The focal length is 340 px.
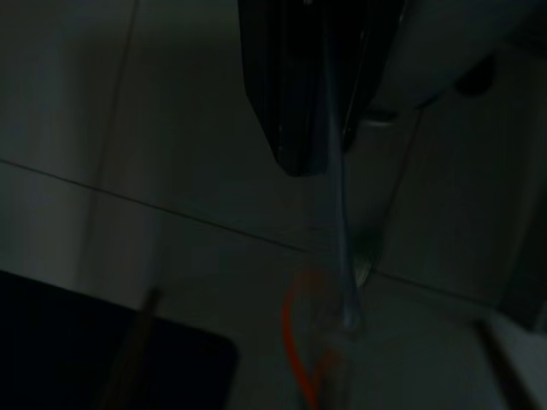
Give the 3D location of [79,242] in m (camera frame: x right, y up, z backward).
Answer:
(-0.446, -0.071, -0.760)

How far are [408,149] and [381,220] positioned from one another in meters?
0.151

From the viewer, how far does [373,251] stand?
70.9 cm

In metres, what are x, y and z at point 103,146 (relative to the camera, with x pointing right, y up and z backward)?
(-0.376, 0.142, -0.734)

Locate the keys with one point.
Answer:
(291, 346)

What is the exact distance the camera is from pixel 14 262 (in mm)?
782

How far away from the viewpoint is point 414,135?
2.171 ft

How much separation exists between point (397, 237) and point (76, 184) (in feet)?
2.320

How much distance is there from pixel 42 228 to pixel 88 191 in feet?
0.475

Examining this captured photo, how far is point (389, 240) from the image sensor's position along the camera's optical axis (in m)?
0.704

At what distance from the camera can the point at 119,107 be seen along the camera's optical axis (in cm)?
72.8

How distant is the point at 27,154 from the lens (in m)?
0.760

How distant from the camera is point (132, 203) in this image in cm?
74.2

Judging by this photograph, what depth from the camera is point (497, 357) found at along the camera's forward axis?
0.572 m

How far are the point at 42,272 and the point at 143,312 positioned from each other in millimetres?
319
